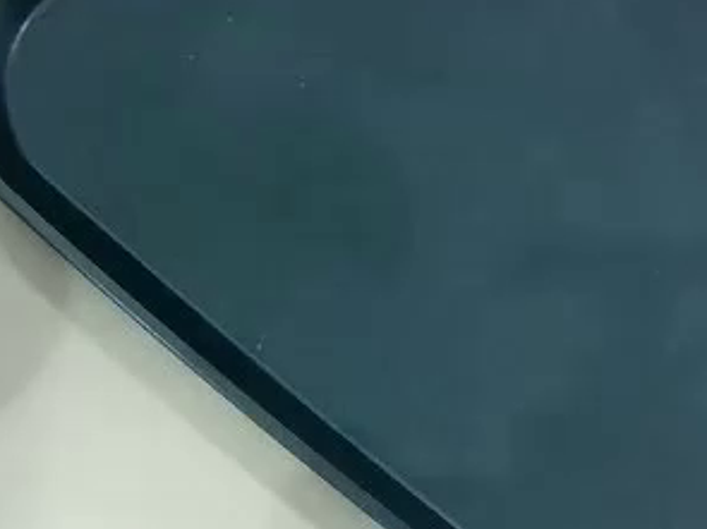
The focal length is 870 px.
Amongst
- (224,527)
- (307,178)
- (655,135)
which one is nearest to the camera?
(224,527)

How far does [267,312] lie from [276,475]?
4.9cm

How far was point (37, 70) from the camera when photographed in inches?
10.52

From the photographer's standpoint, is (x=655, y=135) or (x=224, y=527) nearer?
(x=224, y=527)

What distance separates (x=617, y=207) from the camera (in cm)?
28.6

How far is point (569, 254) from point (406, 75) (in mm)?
81

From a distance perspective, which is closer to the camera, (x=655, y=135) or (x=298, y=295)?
(x=298, y=295)

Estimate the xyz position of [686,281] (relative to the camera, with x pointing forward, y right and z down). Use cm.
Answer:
(28.5, 11.5, 0.5)

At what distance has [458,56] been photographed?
0.289 meters

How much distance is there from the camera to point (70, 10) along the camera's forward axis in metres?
0.273

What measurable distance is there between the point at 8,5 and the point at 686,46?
9.55 inches

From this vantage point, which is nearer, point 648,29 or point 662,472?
point 662,472

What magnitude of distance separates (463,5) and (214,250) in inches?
4.79

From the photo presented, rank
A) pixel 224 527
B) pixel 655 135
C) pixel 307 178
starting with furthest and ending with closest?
pixel 655 135
pixel 307 178
pixel 224 527

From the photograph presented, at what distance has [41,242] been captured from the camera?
0.853 ft

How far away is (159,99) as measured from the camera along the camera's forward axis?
10.67 inches

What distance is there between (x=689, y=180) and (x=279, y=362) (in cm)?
15.8

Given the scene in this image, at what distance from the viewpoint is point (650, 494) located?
267 millimetres

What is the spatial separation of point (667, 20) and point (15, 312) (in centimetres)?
25.3

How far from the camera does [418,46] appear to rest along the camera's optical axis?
0.943 ft

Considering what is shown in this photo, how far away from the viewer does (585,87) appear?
294 mm

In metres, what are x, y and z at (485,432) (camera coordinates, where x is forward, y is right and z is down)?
(0.264, 0.041, 0.052)

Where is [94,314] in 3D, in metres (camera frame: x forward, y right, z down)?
(0.258, -0.080, 0.015)
